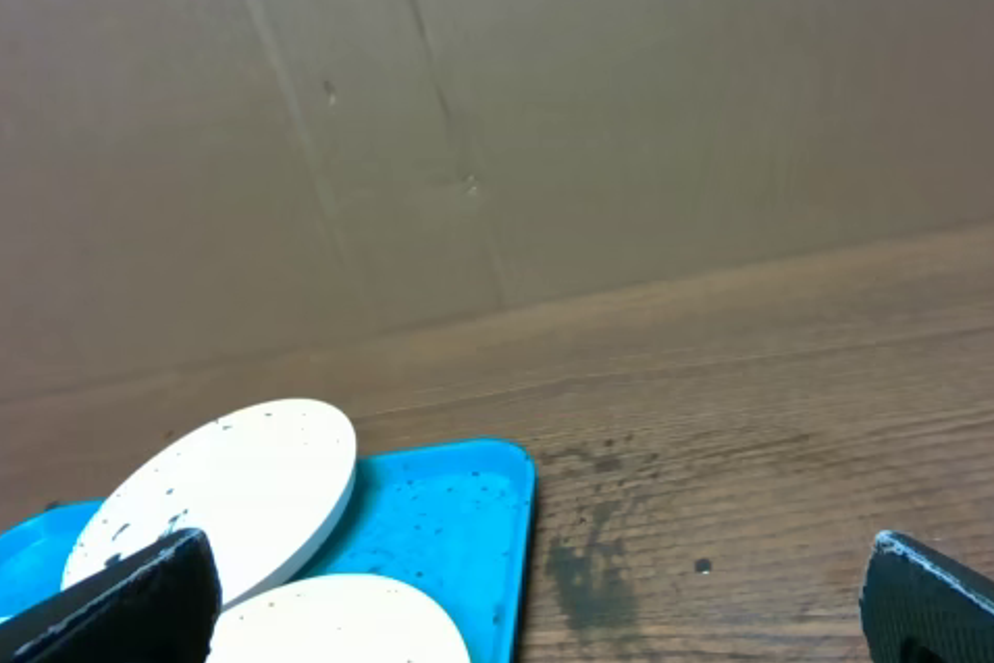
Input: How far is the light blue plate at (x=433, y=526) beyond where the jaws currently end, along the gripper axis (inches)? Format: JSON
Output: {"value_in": 9.0}
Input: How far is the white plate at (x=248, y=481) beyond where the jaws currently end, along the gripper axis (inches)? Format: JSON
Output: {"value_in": 11.8}
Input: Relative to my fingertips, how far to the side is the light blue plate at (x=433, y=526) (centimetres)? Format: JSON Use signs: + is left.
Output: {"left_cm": 6.1}
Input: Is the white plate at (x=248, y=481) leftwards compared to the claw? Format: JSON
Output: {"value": true}
